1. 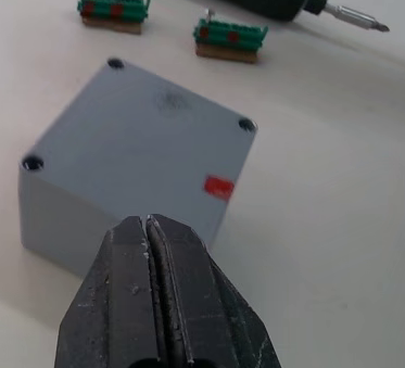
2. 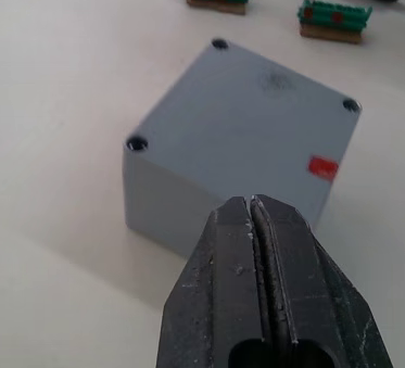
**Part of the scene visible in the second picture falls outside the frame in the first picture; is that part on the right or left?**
left

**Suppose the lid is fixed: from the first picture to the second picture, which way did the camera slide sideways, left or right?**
left

